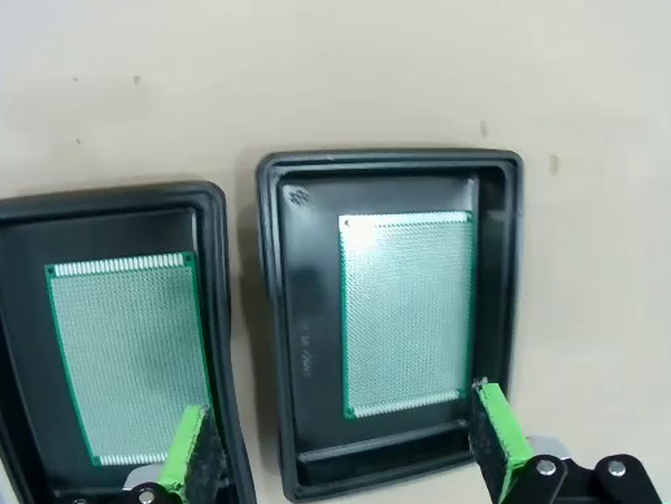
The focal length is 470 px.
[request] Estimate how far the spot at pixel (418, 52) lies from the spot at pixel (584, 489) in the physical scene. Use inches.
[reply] 8.8 inches
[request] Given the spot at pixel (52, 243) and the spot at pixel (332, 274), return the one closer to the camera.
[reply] the spot at pixel (52, 243)
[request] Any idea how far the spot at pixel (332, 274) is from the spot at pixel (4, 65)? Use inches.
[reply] 8.2 inches
